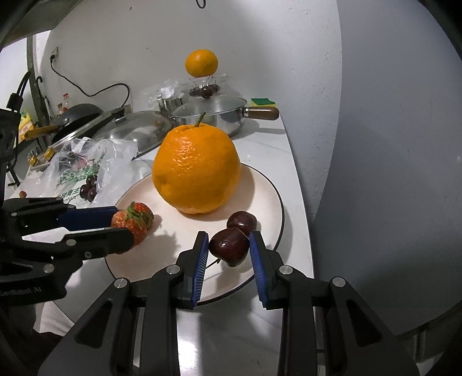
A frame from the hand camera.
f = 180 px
To focus on the large orange @ [196, 166] instead of the small orange @ [201, 63], should a photographer set the lens nearer or farther? Return JSON. Answer: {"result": "nearer"}
Suppose the large orange @ [196, 166] and the small orange @ [201, 63] were shifted, keeping their distances from the camera, so it looked straight through both. Which would be at the back, the small orange @ [201, 63] or the large orange @ [196, 166]? Return JSON. Answer: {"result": "the small orange"}
